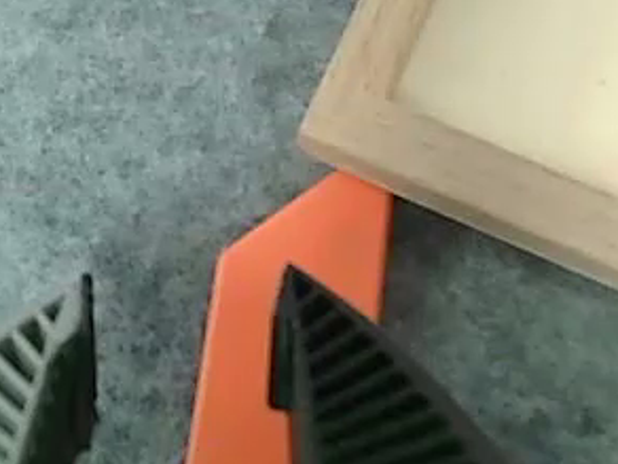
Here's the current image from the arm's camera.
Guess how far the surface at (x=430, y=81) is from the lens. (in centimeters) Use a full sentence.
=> In this image, the depth of the surface at (x=430, y=81) is roughly 15.6cm.
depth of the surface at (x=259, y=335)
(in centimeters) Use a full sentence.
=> From the lens, the surface at (x=259, y=335) is about 14.2cm away.
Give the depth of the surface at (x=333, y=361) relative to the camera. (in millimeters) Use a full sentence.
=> The surface at (x=333, y=361) lies at roughly 113mm from the camera.
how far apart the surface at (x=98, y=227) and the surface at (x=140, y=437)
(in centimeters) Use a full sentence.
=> The surface at (x=140, y=437) lies at a distance from the surface at (x=98, y=227) of about 3.4cm.
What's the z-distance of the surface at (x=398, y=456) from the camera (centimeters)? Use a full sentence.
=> From the lens, the surface at (x=398, y=456) is about 9.7cm away.
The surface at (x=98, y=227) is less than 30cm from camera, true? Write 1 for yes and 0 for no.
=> 1
